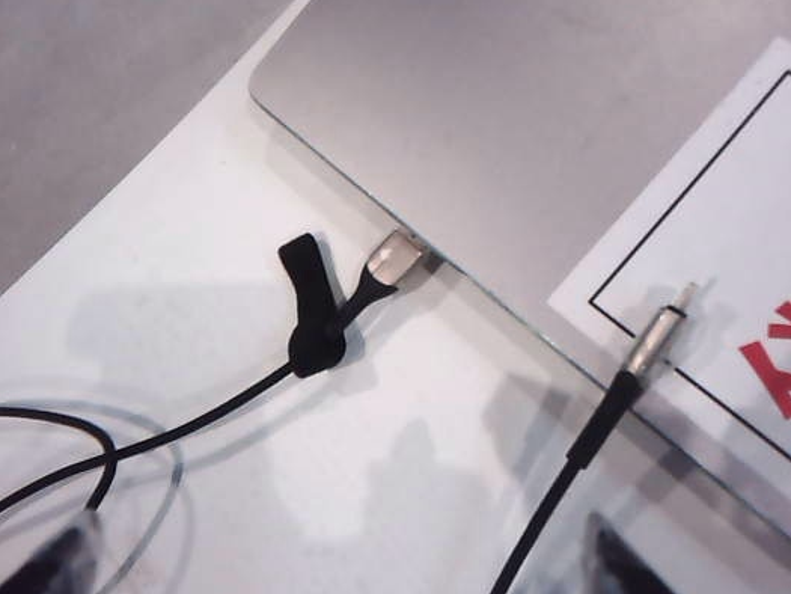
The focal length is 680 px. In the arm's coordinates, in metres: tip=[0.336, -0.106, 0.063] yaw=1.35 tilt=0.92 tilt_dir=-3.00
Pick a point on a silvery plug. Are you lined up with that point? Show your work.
Silvery plug: at (397, 263)
Going straight down, the gripper lands at: (522, 533)
Offset right in the picture: about -0.030 m
Offset up in the picture: about 0.075 m
Picture right, in the arm's axes = (cos(yaw), sin(yaw)) = (cos(1.35), sin(1.35)) = (0.219, 0.976)
Picture up, in the arm's axes = (-sin(yaw), cos(yaw)) = (-0.976, 0.219)
Move = offset right * picture right + offset up * picture up = -0.030 * (0.219, 0.976) + 0.075 * (-0.976, 0.219) = (-0.080, -0.013) m
Goal = tip + move = (0.336, -0.106) + (-0.080, -0.013) = (0.256, -0.119) m
Distance to move = sqrt((-0.080)^2 + (-0.013)^2) = 0.081 m
Lined up (within 0.02 m)? 0.081 >= 0.02, so no
